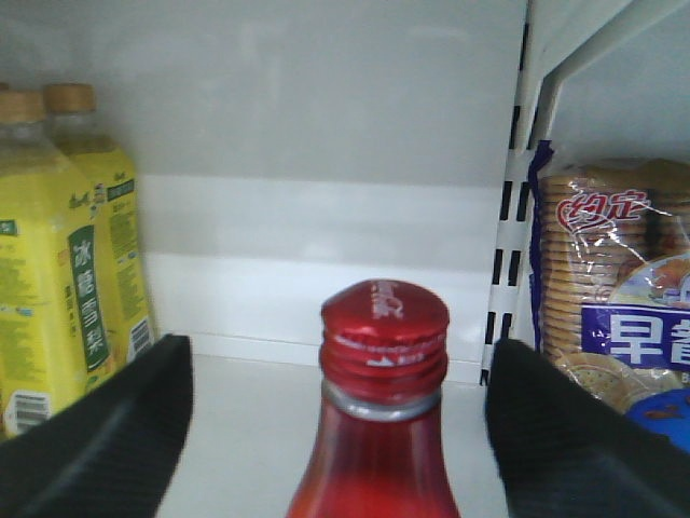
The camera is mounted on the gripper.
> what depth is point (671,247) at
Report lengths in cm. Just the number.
28.0
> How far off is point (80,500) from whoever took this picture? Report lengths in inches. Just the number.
2.8
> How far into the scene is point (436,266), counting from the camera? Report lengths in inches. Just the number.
15.5
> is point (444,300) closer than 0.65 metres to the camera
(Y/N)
Y.
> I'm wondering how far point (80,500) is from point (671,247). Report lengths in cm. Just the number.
29.4
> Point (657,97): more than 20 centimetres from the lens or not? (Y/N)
Y.
